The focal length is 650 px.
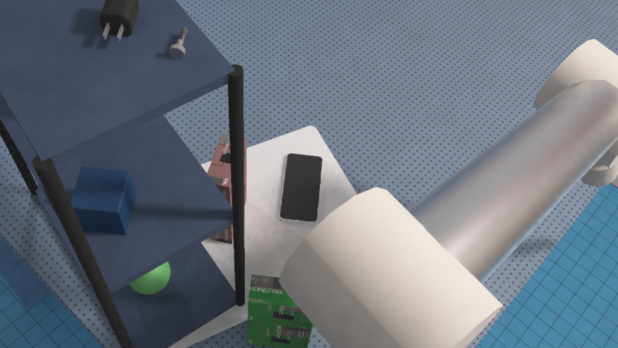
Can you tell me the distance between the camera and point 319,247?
0.449 meters

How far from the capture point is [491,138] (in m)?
1.276

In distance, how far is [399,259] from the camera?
43.8cm

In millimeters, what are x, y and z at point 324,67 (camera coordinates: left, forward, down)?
(-32, 1344, -219)

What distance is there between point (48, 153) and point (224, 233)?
564 mm

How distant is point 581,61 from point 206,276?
2.089 ft

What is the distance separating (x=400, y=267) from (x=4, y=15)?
0.439 metres

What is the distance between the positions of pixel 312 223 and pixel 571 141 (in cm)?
56.2

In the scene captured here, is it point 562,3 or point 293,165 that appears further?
point 562,3

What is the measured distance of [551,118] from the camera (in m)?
0.668

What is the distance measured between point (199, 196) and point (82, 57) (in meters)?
0.282

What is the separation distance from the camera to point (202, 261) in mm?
1070

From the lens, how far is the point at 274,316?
0.910 meters

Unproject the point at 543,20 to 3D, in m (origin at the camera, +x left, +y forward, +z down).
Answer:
(-0.529, 1.473, -0.345)

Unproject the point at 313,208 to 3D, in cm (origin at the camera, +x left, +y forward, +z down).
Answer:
(-0.7, 114.6, 6.1)

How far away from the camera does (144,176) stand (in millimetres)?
836

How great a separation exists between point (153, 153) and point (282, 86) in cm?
49.9

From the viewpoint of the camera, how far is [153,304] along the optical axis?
1.024 m

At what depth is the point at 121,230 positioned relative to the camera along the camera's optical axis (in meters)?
0.779
